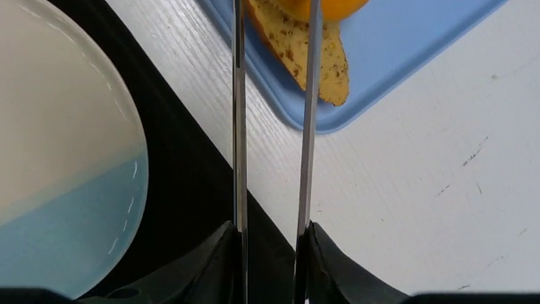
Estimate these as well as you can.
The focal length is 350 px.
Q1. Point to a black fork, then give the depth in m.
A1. Not in this picture

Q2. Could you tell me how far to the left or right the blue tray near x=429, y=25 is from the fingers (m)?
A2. right by 0.112

